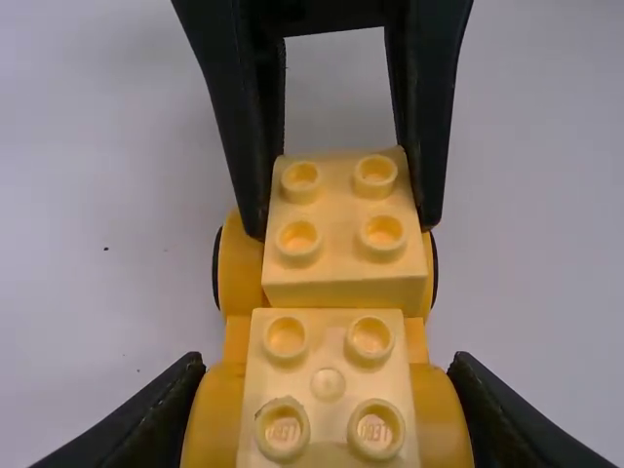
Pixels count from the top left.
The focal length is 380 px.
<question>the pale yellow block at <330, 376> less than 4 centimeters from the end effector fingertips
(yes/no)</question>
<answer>Yes</answer>
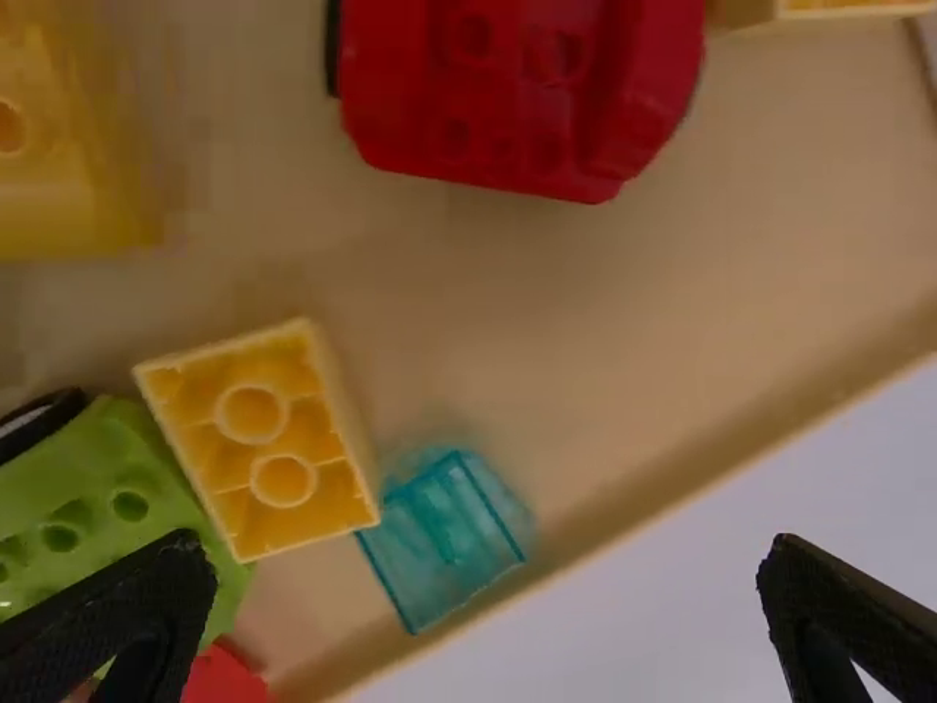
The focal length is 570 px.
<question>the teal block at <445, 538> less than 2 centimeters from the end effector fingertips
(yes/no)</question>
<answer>No</answer>
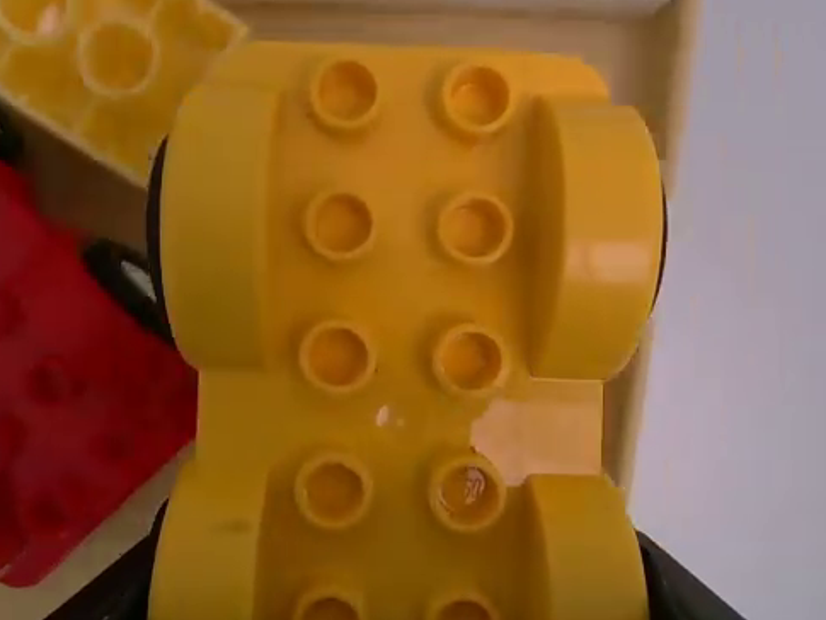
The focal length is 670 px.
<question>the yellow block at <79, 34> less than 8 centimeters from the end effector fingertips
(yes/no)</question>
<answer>No</answer>
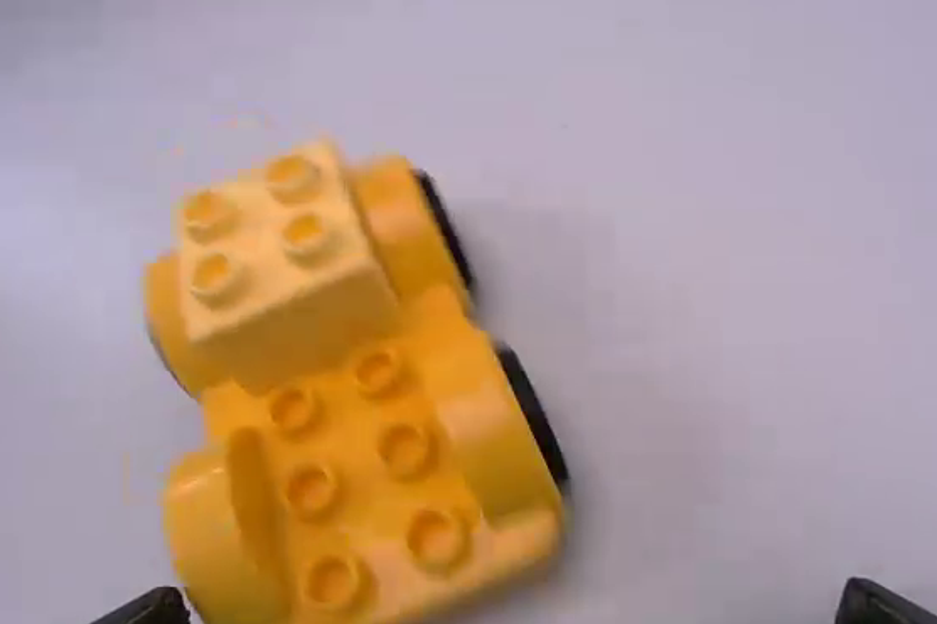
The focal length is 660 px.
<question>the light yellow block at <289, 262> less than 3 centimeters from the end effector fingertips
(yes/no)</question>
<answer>No</answer>
